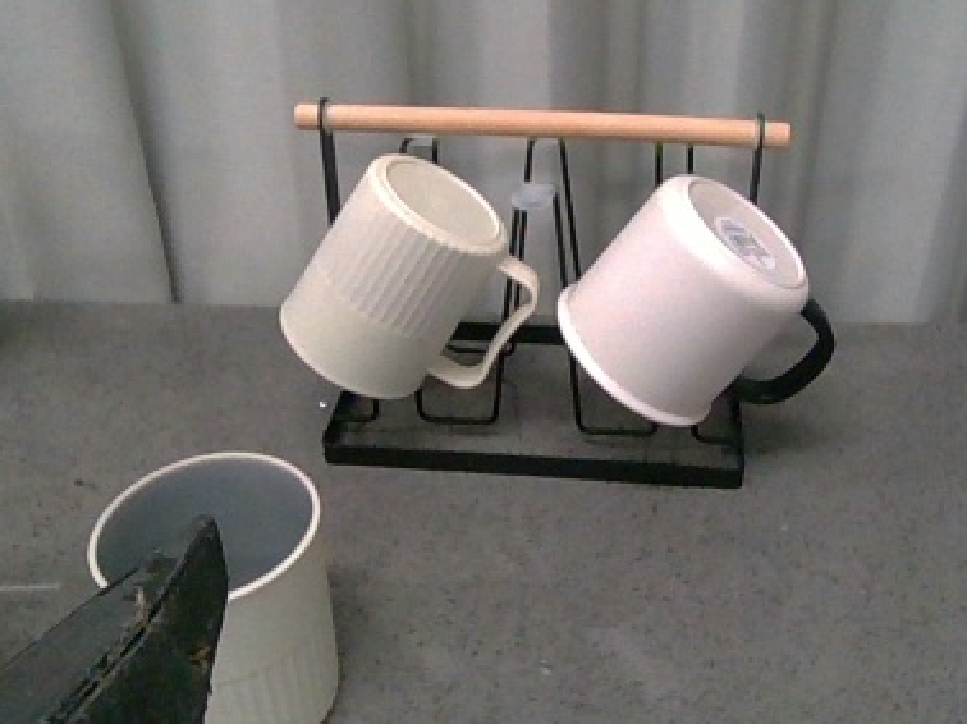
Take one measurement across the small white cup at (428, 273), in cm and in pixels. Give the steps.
Actual size ≈ 11.5 cm
Edges: (353, 389), (480, 194)
Size in pixels = √((480 − 353)² + (389 − 194)²) = 233 px
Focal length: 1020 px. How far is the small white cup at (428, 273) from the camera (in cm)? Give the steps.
Depth = focal length × actual size / size in pixels = 1020 × 11.5 / 233 = 50.3 cm
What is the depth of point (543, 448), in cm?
55.9
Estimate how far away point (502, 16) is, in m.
0.605
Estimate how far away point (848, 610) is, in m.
0.464
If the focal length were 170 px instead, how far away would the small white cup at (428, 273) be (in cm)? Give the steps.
Depth = focal length × actual size / size in pixels = 170 × 11.5 / 233 = 8.4 cm
